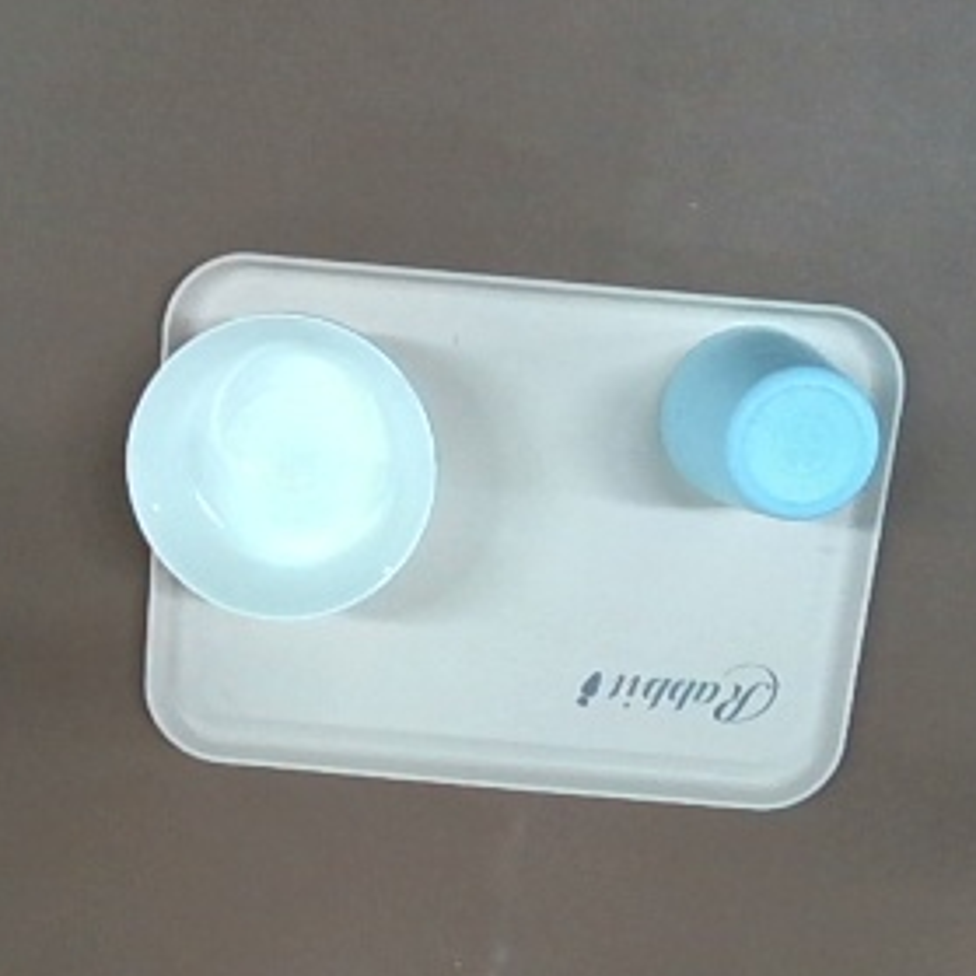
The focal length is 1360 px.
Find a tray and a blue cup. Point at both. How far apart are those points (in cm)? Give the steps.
Tray: at (596, 631), depth ≈ 59.2 cm
Blue cup: at (764, 425), depth ≈ 46.6 cm
Gap in the image plane ≈ 8.7 cm
Depth gap = 59.2 - 46.6 = 12.6 cm
Straight-line distance = sqrt(gap in the image plane^2 + depth gap^2) = sqrt(8.7^2 + 12.6^2) = 15.3 cm
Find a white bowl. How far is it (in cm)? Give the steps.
Location: (285, 442)
Edge pixels: (127, 467), (435, 467)
Span in the image = 435 - 127 = 308 px
Actual span ≈ 12.0 cm
Depth = focal length * actual span / span in the image = 1360 * 12.0 / 308 = 53.0 cm
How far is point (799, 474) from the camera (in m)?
0.466
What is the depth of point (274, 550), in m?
0.570
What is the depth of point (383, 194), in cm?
55.6
